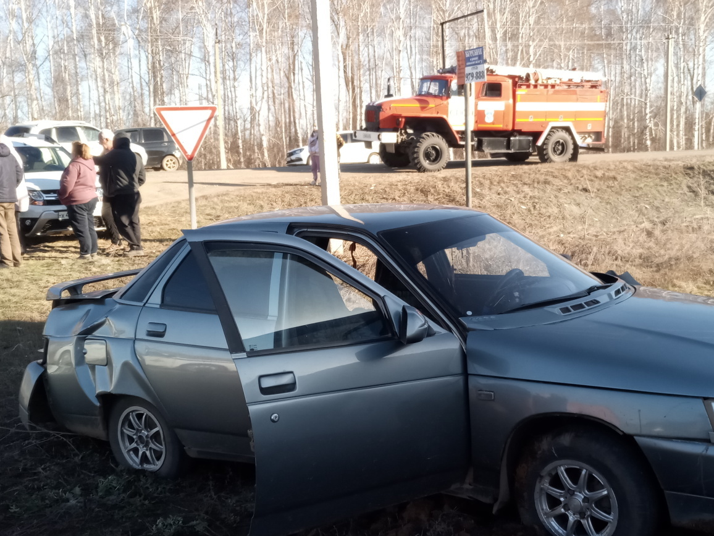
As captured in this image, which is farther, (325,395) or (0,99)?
(0,99)

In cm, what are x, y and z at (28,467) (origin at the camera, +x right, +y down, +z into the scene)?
(-212, 129, 603)

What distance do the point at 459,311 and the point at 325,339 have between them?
714mm

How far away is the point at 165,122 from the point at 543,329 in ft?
29.8

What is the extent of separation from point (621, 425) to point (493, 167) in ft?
71.3

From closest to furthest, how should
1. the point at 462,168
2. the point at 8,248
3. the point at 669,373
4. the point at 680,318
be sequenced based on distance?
the point at 669,373 < the point at 680,318 < the point at 8,248 < the point at 462,168

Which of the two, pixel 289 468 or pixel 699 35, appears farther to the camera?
pixel 699 35

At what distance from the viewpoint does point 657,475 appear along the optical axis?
368cm

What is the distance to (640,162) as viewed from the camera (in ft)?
81.1

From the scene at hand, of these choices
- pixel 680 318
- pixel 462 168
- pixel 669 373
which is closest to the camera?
pixel 669 373

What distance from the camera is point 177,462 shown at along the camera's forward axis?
534 centimetres

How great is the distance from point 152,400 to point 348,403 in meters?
1.69

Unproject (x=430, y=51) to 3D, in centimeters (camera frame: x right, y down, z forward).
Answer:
(455, -1319, 5724)

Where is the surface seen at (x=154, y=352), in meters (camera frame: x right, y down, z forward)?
(-1.14, 0.48, 5.24)

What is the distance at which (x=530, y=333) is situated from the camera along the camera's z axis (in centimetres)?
418

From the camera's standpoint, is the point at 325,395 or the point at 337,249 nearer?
the point at 325,395

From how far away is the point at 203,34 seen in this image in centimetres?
5433

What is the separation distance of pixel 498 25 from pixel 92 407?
49.5 metres

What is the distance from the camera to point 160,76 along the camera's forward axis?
55362 mm

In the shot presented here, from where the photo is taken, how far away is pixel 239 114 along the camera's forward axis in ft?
195

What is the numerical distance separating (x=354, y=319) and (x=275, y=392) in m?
0.53

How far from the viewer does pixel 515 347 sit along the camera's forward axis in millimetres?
4110

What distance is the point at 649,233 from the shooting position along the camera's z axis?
15.7 metres
